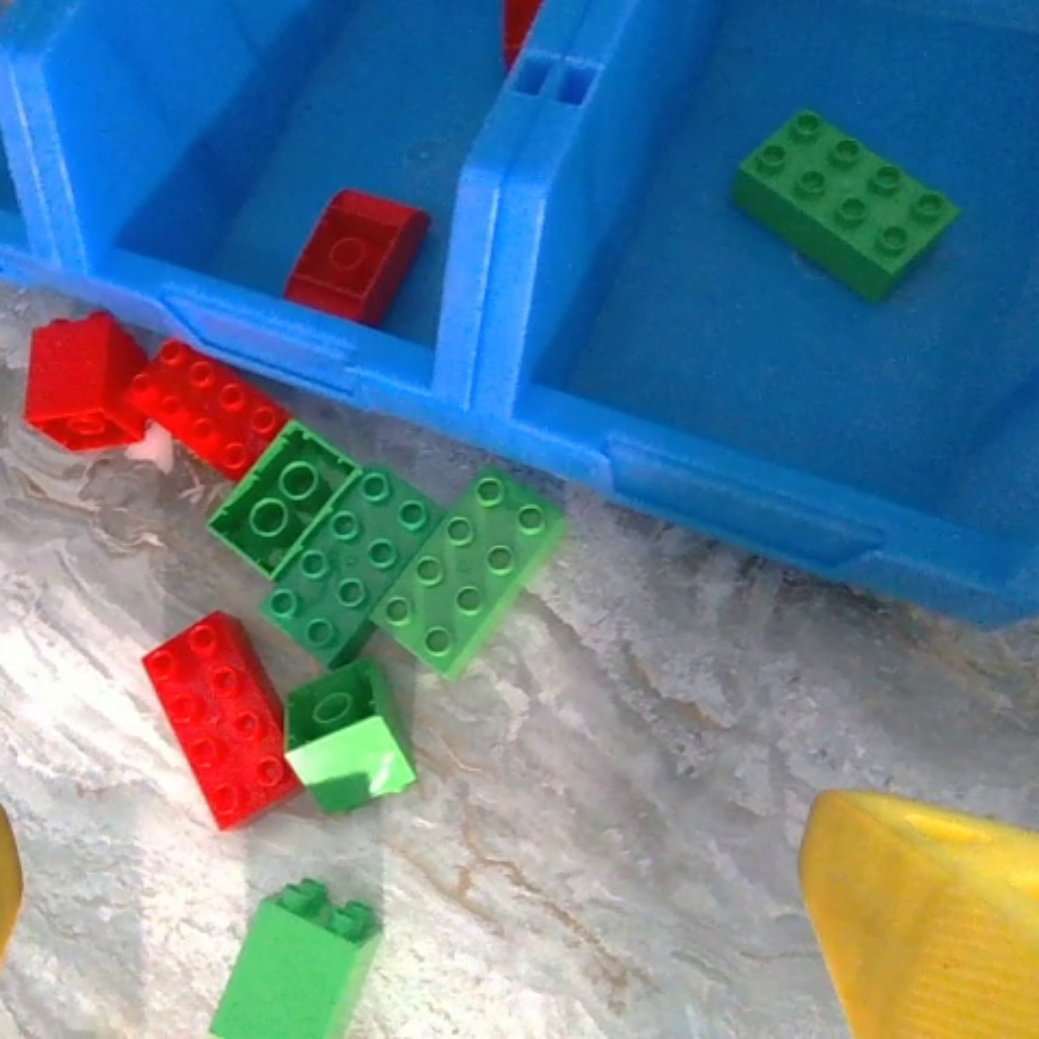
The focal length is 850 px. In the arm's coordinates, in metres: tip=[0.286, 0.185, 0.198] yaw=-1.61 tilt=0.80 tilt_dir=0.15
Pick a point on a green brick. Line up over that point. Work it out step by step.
Green brick: pixel (845, 204)
Spot straight below the gripper: (526, 827)
Offset right in the picture ≈ 0.119 m
Offset up in the picture ≈ 0.188 m
Picture right, in the arm's axes = (cos(yaw), sin(yaw)) = (cos(-1.61), sin(-1.61)) = (-0.039, -0.999)
Picture up, in the arm's axes = (-sin(yaw), cos(yaw)) = (0.999, -0.039)
Move = offset right * picture right + offset up * picture up = 0.119 * (-0.039, -0.999) + 0.188 * (0.999, -0.039) = (0.183, -0.126) m
Target = tip + move = (0.286, 0.185) + (0.183, -0.126) = (0.469, 0.059) m
Distance to move = sqrt(0.183^2 + (-0.126)^2) = 0.222 m
Lined up before the move (within 0.02 m)? 0.222 >= 0.02, so no
